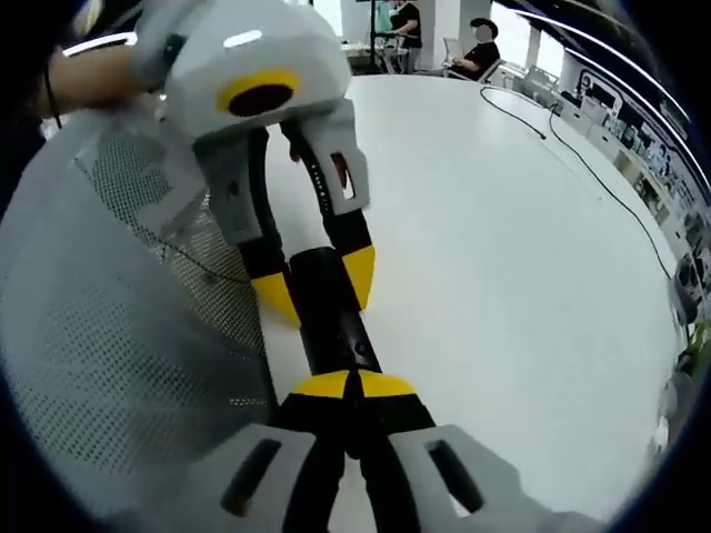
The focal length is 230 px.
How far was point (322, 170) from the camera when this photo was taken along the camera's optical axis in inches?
4.50

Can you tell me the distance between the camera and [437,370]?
14.0 centimetres

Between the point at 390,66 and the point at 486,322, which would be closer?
the point at 486,322

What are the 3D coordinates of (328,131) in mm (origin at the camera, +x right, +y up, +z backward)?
(-13, 70, -106)

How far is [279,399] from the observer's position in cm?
13.5

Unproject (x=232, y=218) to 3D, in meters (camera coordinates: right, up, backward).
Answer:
(-0.064, 0.025, -0.111)

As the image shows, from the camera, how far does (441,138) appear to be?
0.304 metres

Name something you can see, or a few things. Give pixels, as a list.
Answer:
- dark cable (566, 144)

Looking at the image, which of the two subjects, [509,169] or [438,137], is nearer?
[509,169]

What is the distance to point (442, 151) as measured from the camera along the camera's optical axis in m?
0.281

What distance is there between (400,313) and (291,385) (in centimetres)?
9.2

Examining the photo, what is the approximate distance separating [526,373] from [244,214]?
0.219 metres

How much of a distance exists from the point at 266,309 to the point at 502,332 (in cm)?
18.5

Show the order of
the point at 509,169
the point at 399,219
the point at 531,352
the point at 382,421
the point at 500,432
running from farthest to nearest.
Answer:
the point at 509,169 > the point at 399,219 > the point at 531,352 > the point at 500,432 > the point at 382,421

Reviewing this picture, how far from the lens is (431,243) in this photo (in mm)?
196

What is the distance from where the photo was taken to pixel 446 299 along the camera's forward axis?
167 millimetres

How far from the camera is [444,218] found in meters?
0.211

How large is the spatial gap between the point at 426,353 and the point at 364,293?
6.0cm
